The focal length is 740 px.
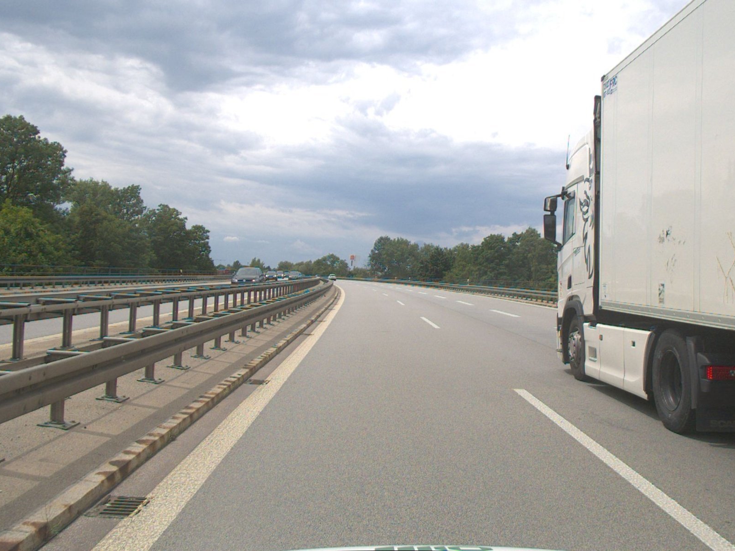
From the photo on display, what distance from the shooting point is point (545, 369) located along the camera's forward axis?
12.2m

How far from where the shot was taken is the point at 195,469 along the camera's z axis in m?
5.91

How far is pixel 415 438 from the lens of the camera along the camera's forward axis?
275 inches

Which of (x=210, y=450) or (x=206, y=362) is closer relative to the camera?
(x=210, y=450)

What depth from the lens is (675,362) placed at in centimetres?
745

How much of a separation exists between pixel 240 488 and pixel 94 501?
107 cm

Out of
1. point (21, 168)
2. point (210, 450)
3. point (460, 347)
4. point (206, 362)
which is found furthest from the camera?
point (21, 168)

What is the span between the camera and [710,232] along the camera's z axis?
6.59 metres

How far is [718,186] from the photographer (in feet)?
21.1

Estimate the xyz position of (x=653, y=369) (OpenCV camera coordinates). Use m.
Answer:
(3.16, 0.99, 8.11)

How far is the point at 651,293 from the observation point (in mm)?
8030

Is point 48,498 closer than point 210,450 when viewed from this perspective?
Yes

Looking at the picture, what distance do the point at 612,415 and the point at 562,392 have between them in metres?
1.73

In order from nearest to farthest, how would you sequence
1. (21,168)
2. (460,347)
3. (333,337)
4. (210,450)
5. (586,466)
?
1. (586,466)
2. (210,450)
3. (460,347)
4. (333,337)
5. (21,168)

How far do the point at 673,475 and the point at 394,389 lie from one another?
471 cm

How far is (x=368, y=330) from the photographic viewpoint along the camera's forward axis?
2009cm

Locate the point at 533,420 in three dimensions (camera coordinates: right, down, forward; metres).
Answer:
(1.75, 1.47, 7.79)

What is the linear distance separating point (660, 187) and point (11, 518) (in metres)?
6.53

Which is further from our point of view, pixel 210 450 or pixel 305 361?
pixel 305 361

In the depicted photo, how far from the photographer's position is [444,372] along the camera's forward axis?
11.8 m

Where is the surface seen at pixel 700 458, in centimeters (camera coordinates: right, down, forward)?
(282, 148, 619)

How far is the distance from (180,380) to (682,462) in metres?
6.02

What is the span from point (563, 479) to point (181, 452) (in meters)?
3.23
